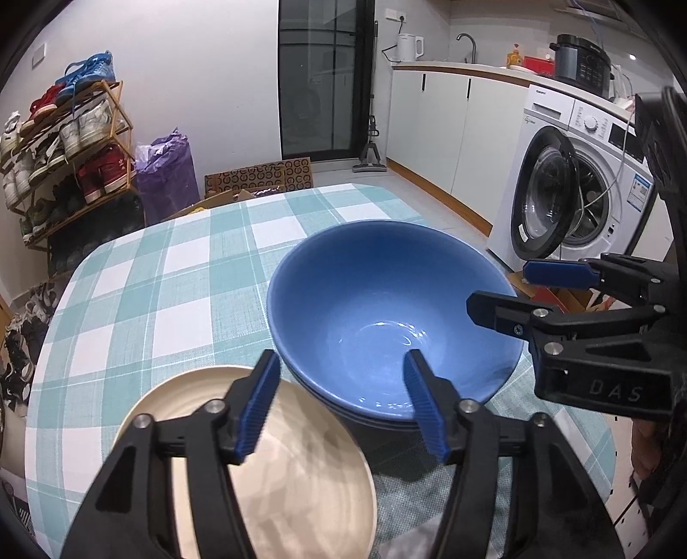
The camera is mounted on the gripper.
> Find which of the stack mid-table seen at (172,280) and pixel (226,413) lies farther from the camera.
The stack mid-table seen at (172,280).
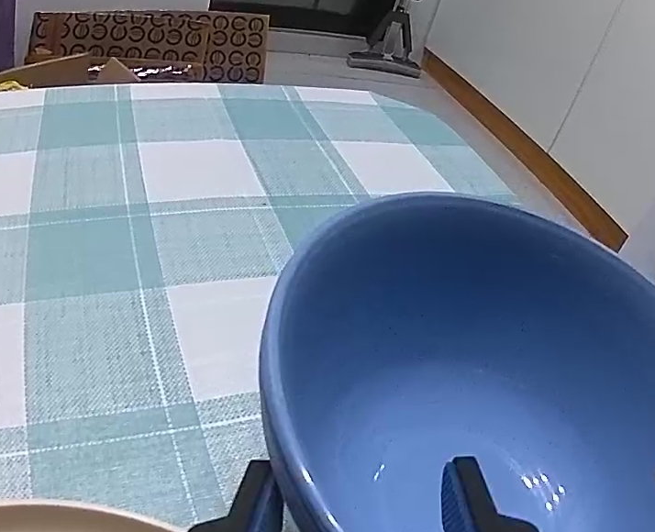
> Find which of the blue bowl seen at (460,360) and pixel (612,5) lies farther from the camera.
Pixel (612,5).
